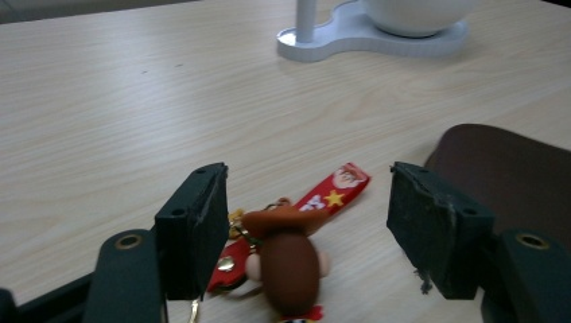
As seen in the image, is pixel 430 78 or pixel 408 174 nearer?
pixel 408 174

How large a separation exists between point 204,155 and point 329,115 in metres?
0.105

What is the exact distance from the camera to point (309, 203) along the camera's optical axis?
16.3 centimetres

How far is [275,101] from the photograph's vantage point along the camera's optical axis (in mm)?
250

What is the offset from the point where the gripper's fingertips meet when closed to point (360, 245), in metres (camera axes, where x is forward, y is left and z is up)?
(0.041, -0.030, -0.037)

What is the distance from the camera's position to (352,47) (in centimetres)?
32.7

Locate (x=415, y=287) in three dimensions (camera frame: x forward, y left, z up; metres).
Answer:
(0.140, -0.063, -0.061)

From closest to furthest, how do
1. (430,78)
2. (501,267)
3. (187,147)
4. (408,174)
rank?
(501,267) → (408,174) → (187,147) → (430,78)

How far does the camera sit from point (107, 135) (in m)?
0.210

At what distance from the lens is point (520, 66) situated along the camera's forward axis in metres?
0.319

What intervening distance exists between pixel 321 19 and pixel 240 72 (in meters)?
0.183

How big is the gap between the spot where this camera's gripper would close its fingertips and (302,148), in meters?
0.096

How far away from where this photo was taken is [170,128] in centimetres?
21.9

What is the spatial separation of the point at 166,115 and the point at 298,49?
0.492 feet

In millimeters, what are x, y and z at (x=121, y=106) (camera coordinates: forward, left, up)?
(237, 133, 45)

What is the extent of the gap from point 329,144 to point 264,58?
147 mm

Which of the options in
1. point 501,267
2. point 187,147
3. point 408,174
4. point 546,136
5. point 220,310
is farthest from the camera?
point 546,136

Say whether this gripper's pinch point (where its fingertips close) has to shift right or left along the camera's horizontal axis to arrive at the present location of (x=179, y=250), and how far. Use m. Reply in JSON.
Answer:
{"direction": "left", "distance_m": 0.035}

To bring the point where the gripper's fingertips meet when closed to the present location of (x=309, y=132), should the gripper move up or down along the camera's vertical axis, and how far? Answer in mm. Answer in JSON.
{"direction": "up", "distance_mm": 29}

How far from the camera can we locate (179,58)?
304 millimetres

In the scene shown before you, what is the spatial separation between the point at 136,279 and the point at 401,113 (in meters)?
0.235

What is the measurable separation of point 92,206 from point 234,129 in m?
0.104

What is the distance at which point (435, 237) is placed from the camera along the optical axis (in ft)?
0.249

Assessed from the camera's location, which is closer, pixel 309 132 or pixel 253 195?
pixel 253 195

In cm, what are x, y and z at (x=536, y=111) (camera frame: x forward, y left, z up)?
(25.6, -22.1, 4.5)

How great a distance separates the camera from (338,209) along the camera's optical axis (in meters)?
0.167
